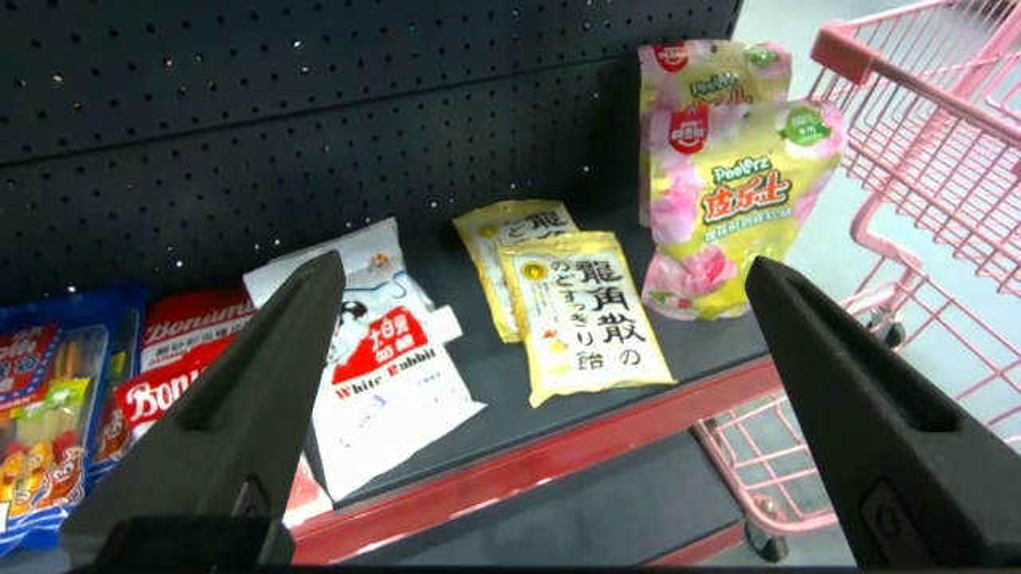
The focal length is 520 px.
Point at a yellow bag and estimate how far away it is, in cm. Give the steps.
Location: (591, 311)
Endpoints: (521, 327), (638, 302)
Apparent size = sqrt((638 - 521)**2 + (327 - 302)**2) = 120 px
True size ~ 11.9 cm
Distance = focal length * true size / apparent size = 520 * 11.9 / 120 = 51.6 cm
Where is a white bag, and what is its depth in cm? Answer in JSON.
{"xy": [375, 359], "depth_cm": 43.6}
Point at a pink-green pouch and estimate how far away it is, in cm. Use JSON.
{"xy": [726, 176], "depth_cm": 43.7}
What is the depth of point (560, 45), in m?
0.510
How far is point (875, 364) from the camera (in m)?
0.093
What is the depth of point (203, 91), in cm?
42.3
